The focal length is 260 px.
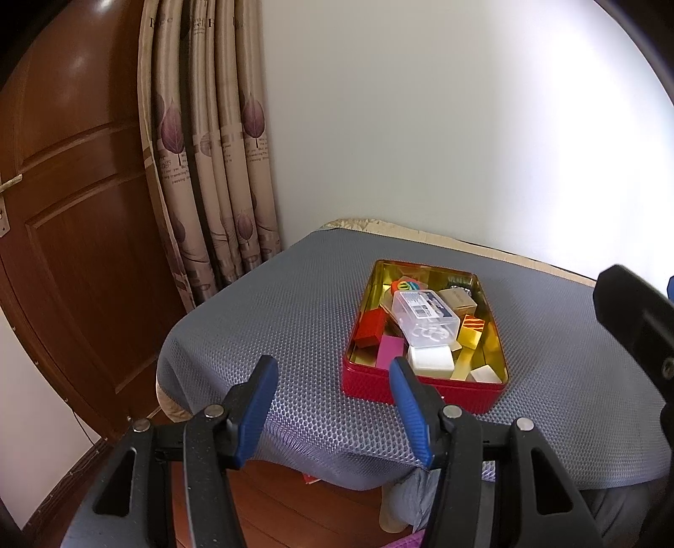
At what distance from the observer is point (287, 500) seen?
22.10 inches

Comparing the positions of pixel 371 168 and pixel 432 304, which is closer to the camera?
pixel 432 304

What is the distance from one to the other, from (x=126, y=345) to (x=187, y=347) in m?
0.44

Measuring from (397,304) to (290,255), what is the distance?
319 millimetres

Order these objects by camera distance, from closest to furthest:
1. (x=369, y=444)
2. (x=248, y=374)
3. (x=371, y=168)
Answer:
(x=369, y=444), (x=248, y=374), (x=371, y=168)

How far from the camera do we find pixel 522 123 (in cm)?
39.7

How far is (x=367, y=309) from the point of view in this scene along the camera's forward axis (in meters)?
0.39

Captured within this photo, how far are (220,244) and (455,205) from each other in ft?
1.83

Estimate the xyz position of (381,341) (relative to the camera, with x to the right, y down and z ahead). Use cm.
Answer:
(5.7, 6.2, 30.7)

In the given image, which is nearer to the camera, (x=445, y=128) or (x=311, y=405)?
(x=311, y=405)

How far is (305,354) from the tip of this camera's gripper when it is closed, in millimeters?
202

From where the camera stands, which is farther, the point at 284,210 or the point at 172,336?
the point at 284,210

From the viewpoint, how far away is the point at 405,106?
17.91 inches

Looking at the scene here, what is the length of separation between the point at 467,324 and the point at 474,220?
39.2 cm

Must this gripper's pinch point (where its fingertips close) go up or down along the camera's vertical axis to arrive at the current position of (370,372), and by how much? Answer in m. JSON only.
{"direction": "down", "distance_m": 0.043}

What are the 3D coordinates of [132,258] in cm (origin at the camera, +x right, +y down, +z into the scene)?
(-51.9, -8.1, 51.6)

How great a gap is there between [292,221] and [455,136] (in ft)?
1.52

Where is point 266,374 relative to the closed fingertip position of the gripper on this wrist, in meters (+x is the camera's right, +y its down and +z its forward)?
(-0.027, -0.001, -0.032)

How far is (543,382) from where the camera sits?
0.807 ft

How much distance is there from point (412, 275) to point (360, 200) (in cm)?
26.9

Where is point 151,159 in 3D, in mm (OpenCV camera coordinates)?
(-349, -251, 357)

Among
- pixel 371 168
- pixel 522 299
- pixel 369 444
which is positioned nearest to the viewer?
pixel 369 444

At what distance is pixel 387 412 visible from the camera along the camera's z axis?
24.5 centimetres

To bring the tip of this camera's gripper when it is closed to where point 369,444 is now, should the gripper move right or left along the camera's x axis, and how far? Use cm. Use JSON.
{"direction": "right", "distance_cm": 3.4}

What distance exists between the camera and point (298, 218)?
645mm

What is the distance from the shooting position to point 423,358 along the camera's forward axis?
265 millimetres

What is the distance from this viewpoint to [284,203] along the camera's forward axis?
62.4 centimetres
